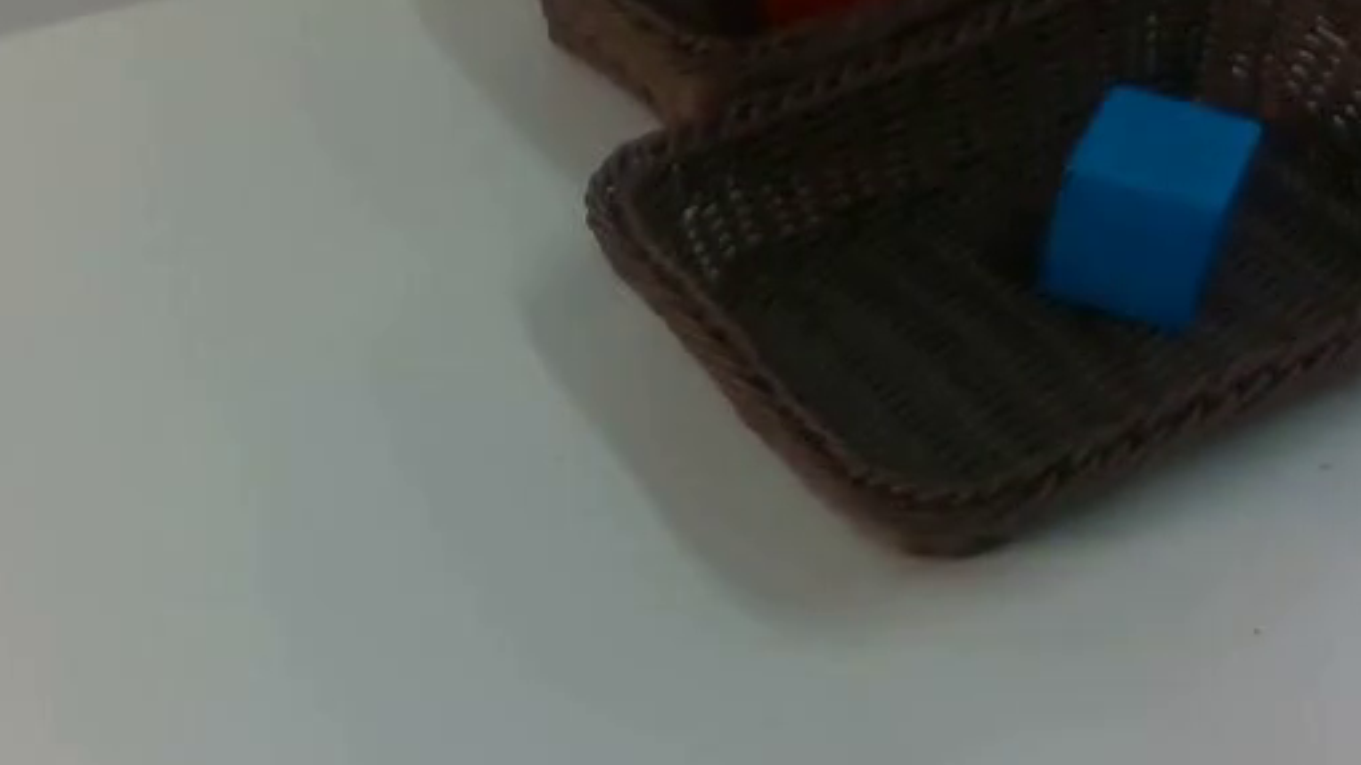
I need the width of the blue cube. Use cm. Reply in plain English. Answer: Something like 5.1 centimeters.
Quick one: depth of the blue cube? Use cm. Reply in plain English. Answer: I'd estimate 51.2 centimeters.
